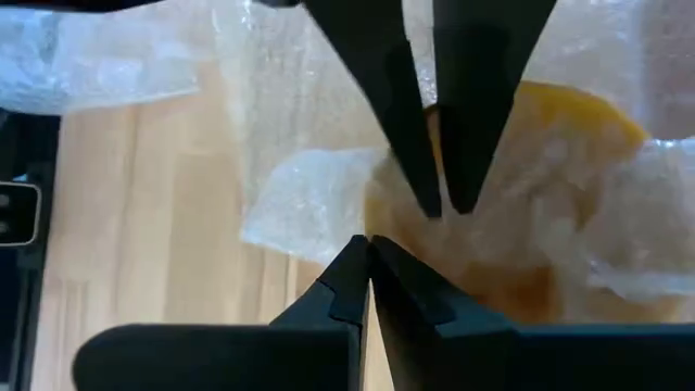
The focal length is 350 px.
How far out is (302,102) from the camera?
207mm

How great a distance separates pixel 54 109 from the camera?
248 millimetres

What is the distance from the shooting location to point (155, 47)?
0.764ft

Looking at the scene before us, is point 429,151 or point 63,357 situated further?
point 63,357

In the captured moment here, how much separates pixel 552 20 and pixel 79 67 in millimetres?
302

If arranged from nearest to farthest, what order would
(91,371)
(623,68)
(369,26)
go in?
(91,371) → (369,26) → (623,68)

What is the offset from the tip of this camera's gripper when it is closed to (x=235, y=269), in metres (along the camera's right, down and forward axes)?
(-0.077, 0.025, 0.100)

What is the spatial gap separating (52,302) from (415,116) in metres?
0.28

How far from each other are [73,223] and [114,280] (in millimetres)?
52

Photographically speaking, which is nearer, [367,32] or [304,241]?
[367,32]

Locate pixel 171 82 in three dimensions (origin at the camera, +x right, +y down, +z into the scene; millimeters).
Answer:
(-115, -75, 228)

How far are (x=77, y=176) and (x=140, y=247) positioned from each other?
7.2 centimetres

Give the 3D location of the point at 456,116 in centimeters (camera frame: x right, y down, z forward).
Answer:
(2.2, -1.6, 7.2)

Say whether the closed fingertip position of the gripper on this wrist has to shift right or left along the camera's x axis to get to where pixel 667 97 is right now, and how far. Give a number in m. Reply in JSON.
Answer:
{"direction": "right", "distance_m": 0.142}

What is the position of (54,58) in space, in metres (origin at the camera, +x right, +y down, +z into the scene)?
(-0.211, -0.100, 0.251)

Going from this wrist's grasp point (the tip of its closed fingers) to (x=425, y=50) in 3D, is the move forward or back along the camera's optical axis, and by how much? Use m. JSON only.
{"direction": "forward", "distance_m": 0.080}

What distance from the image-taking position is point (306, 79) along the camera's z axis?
20.8 centimetres

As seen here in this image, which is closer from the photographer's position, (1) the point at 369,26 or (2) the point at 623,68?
(1) the point at 369,26

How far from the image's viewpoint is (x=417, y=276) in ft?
0.25

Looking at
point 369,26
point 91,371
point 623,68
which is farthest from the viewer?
point 623,68

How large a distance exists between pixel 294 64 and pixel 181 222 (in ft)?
0.39

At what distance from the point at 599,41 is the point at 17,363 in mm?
405

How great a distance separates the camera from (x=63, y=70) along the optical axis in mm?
249

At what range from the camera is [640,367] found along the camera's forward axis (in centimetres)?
3.6

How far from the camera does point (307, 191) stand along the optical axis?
0.20 metres

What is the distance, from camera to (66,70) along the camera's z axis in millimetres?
248

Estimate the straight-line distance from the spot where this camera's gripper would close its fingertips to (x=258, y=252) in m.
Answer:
0.12
